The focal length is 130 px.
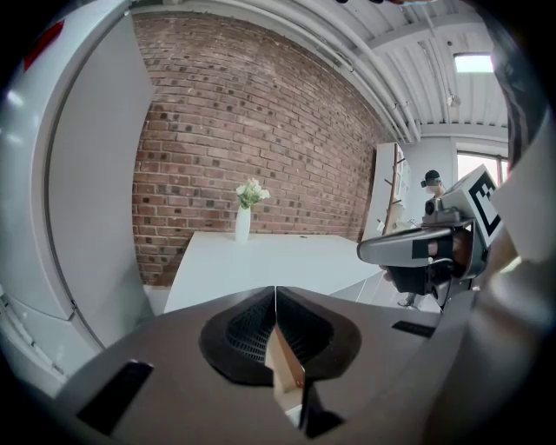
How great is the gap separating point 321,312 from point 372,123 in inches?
88.41

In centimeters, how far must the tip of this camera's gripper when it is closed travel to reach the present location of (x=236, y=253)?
46.8

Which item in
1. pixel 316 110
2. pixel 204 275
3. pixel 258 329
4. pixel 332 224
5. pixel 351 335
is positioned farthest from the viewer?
pixel 332 224

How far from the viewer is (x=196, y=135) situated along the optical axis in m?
0.58

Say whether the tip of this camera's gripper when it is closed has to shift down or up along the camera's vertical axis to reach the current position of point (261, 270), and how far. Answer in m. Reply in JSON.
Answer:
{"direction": "down", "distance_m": 0.115}

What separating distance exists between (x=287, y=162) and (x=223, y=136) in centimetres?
45.4

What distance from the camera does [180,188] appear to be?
0.61 m

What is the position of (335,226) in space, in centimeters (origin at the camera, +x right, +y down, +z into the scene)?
(61.5, 3.9, 127.2)

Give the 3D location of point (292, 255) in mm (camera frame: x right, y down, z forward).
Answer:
(79, 159, 608)

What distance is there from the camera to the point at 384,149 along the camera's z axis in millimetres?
1212

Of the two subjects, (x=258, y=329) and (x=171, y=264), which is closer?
(x=258, y=329)

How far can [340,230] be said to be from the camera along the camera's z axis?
132.4cm

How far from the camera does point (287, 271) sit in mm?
461

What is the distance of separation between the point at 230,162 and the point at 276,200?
38.8 centimetres

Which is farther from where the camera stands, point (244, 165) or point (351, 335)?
point (244, 165)

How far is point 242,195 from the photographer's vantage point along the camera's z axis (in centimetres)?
57.9

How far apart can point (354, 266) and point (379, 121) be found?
88.23 inches

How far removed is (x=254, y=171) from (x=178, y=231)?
58.5cm

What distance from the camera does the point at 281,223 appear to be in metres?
0.96

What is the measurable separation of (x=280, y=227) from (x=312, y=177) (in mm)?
473

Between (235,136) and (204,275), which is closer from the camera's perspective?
(204,275)

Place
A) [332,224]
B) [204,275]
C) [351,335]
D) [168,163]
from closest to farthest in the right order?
[351,335] → [204,275] → [168,163] → [332,224]

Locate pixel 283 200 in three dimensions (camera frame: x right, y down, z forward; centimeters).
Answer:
(5.7, -15.9, 92.6)

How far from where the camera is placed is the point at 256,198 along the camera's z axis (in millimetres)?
599

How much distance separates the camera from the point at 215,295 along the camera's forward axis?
28.3 centimetres

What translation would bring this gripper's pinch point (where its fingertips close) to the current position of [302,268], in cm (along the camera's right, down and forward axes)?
(9.9, 13.0, 38.4)

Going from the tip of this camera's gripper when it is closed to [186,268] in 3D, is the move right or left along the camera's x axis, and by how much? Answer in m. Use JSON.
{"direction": "left", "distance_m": 0.292}
